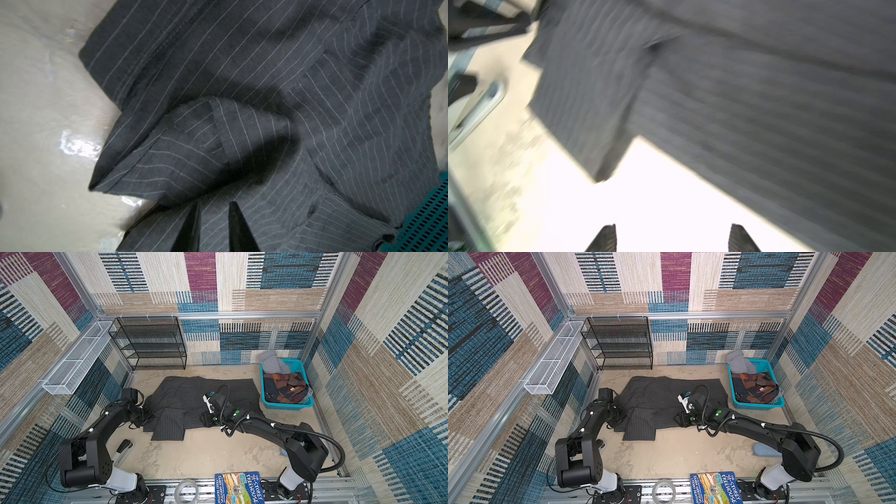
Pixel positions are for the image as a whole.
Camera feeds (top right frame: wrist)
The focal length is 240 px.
[INFO] axial distance tip to the shirt at (815,43): 13.8 cm
[INFO] left or right the shirt at (815,43): Right
